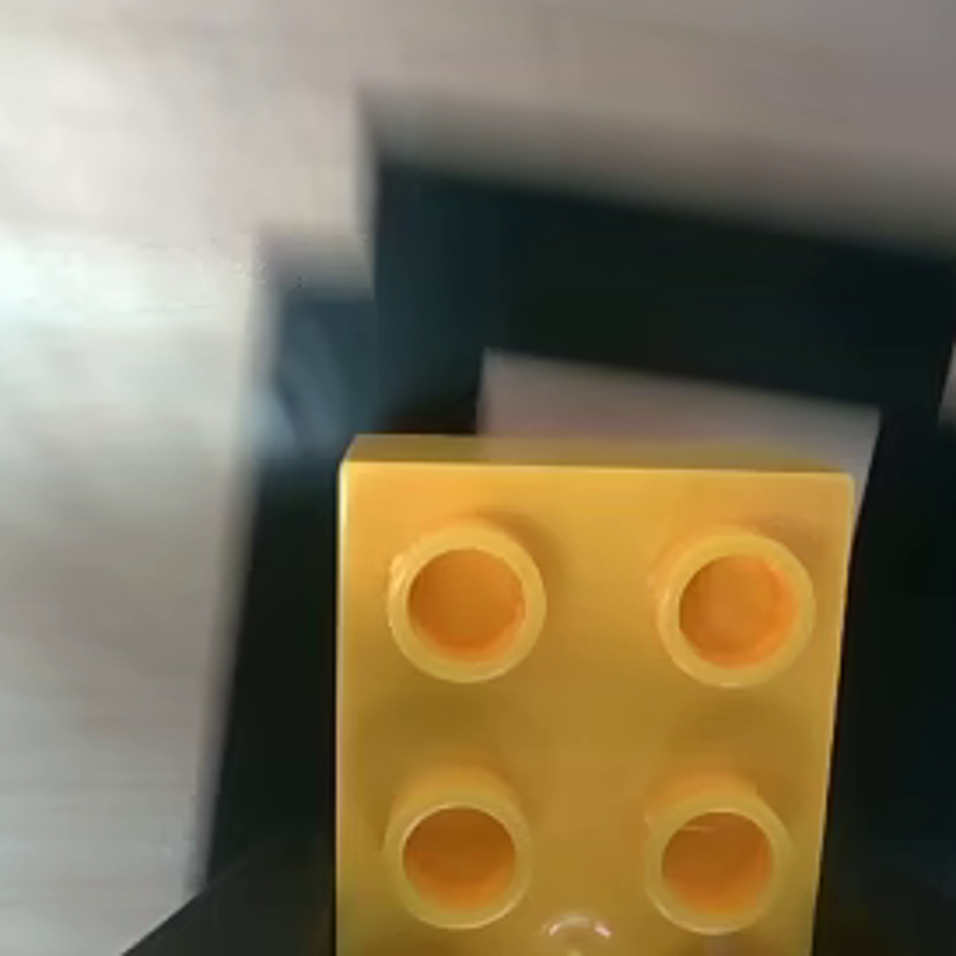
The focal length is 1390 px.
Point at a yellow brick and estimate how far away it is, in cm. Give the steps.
Location: (586, 670)
Endpoints: (338, 895), (811, 903)
Size in pixels = √((811 - 338)² + (903 - 895)²) = 473 px
Actual size ≈ 3.1 cm
Distance from the camera = focal length · actual size / size in pixels = 1390 · 3.1 / 473 = 9.1 cm
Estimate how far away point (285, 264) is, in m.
0.12
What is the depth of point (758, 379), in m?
0.12
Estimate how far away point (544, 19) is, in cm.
11.2
